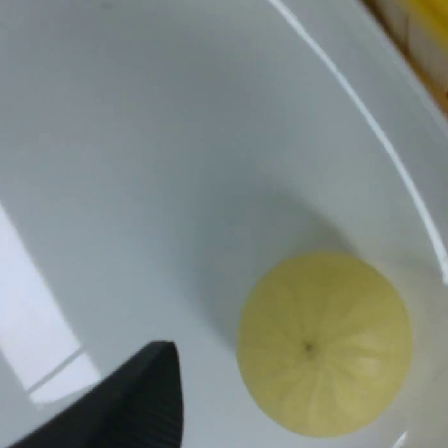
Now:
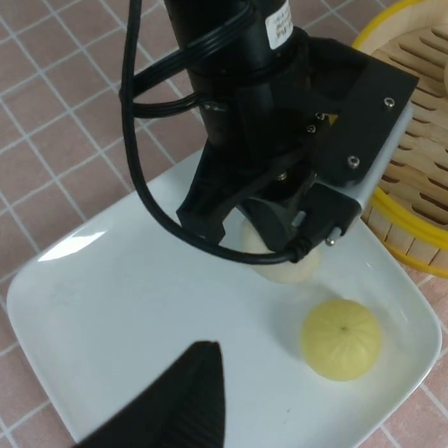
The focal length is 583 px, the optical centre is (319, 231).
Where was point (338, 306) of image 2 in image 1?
[319, 269]
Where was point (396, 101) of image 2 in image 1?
moved
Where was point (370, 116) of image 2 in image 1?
moved
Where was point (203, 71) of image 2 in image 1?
moved
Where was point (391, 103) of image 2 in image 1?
moved
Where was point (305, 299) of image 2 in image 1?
[271, 228]
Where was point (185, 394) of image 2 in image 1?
on the gripper
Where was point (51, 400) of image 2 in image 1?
out of view
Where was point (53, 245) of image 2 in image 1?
out of view
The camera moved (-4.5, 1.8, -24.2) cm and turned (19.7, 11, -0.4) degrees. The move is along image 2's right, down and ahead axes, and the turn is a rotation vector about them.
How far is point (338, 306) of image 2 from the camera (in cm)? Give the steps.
Match in image 1: (319, 269)
Lens distortion: small
With the camera's turn undone = (319, 269) rotated by (-19.7, -11, 0.4) degrees = (198, 487)
Shift in y = 487 − 306 = 181 px
Pixels from centre = 487 − 231 = 256 px
Depth = (focal length × move down − pixels from centre × move ahead) / shift = (583 × 1.8 − 256 × (-24.2)) / 181 = (1049.4 − (-6195.2)) / 181 = 7244.6 / 181 = 40.0 cm
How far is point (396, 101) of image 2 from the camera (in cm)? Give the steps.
Match in image 1: it moved, so can't triangulate
Estimated depth ≈ 28.8 cm
